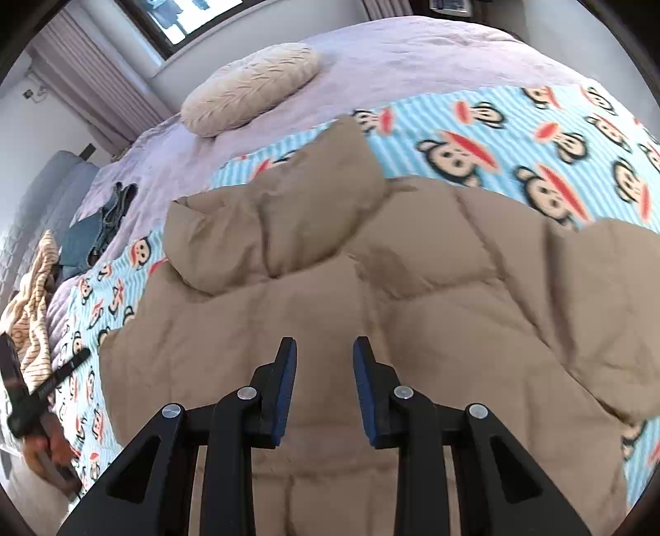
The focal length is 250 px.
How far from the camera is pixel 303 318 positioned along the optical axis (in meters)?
0.162

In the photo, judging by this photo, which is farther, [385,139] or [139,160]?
[139,160]

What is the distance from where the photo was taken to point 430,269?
0.473ft

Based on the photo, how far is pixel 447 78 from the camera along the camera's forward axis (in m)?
0.261

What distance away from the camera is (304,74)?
1.230ft

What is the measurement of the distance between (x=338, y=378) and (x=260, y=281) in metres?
0.087

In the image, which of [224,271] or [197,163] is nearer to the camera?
[224,271]

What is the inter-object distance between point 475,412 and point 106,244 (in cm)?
85.4

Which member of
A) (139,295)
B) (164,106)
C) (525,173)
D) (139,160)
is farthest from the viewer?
(164,106)

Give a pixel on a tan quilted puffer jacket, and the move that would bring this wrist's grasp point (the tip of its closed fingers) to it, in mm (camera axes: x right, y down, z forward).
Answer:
[413, 289], offset (53, -31, 18)

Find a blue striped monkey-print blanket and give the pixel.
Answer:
(536, 136)

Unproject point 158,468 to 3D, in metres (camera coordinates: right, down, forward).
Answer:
(-0.040, 0.046, 0.039)

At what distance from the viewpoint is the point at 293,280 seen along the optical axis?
0.562 feet

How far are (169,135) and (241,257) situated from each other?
0.955 m

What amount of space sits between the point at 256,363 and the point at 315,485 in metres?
0.093

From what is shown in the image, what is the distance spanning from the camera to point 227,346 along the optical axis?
17.0cm

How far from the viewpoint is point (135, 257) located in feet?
1.171

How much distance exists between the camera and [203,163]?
41.5 centimetres

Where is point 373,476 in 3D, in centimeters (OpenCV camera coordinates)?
(3.0, 11.6, 11.4)
